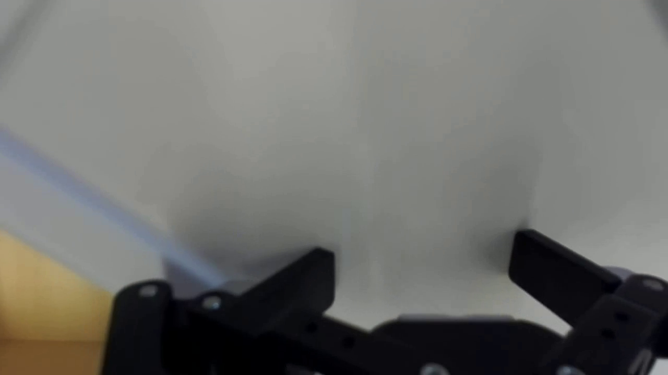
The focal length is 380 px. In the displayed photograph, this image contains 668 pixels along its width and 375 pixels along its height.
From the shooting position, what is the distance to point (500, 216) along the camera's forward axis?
0.494ft

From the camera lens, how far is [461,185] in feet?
0.482

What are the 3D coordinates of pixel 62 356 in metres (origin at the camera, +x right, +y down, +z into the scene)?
(-0.169, 0.104, 0.237)

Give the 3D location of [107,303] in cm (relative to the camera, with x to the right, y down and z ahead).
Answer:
(-14.6, 7.3, 24.5)

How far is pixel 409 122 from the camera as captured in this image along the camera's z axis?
0.460ft

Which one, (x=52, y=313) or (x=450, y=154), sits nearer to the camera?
(x=450, y=154)

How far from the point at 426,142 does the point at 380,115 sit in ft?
0.066

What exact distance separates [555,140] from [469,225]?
0.145 feet

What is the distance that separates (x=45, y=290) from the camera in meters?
0.235

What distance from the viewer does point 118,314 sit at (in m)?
0.095

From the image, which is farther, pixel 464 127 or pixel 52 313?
pixel 52 313

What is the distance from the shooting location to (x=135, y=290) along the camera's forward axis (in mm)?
103

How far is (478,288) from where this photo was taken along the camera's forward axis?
159 millimetres

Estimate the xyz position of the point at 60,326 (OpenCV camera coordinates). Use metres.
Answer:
(-0.176, 0.088, 0.244)

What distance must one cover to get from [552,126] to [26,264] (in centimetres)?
28.7

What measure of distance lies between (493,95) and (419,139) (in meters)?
0.030

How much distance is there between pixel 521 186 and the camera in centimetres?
14.7

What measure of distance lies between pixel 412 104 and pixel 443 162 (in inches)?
0.99

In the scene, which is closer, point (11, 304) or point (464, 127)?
point (464, 127)

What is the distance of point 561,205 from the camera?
0.491ft

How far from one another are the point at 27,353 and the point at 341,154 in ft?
0.786
